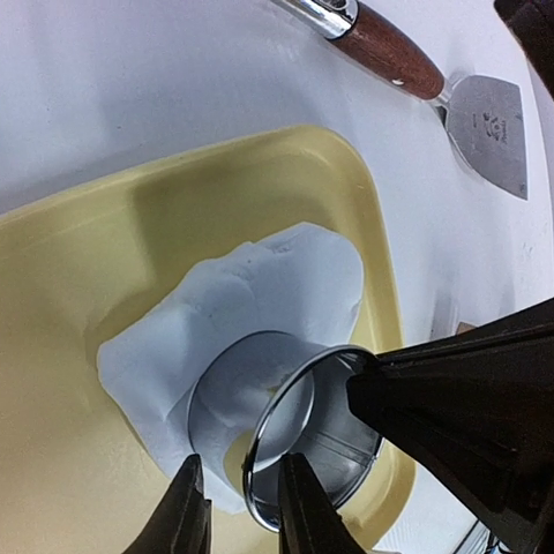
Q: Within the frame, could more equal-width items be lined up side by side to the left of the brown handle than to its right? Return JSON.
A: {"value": "yes"}
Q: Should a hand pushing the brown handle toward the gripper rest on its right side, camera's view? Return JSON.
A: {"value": "yes"}
